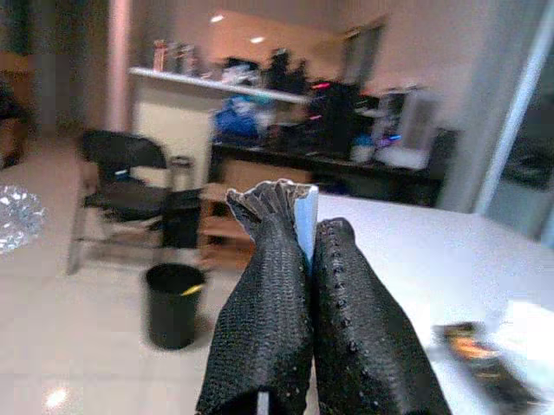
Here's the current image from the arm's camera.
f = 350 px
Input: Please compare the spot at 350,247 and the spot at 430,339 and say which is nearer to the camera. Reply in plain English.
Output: Measured from the camera, the closer of the spot at 350,247 and the spot at 430,339 is the spot at 350,247.
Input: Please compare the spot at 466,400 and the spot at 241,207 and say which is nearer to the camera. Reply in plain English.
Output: Measured from the camera, the closer of the spot at 466,400 and the spot at 241,207 is the spot at 241,207.
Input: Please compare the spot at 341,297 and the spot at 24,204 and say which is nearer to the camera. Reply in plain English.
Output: Measured from the camera, the closer of the spot at 341,297 and the spot at 24,204 is the spot at 341,297.
